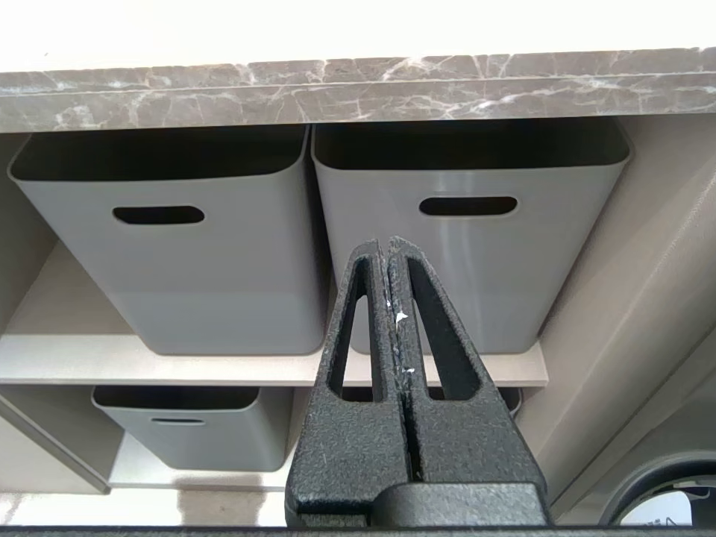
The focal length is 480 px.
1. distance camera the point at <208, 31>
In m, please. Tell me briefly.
Roughly 0.262 m.
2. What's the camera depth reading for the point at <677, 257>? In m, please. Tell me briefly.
I'd estimate 0.342 m.
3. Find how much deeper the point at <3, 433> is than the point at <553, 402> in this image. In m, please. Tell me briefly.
The point at <3, 433> sits 0.120 m further back.
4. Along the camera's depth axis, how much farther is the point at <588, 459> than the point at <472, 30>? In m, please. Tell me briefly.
Looks like 0.331 m.
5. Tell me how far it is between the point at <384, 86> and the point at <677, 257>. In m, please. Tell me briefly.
My estimate is 0.248 m.
